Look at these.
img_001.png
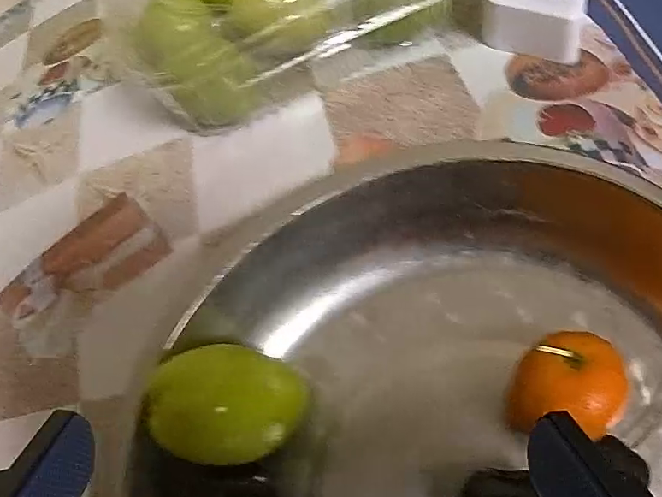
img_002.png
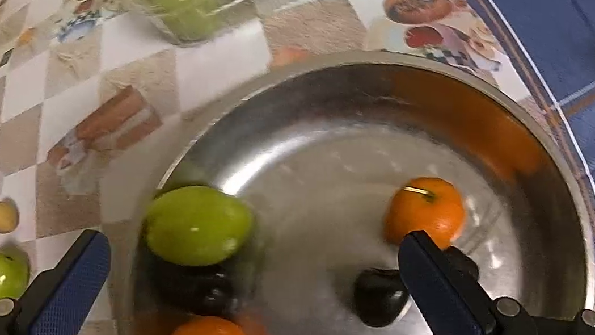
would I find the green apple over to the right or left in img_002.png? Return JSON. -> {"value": "left"}
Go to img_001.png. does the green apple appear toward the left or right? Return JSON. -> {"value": "left"}
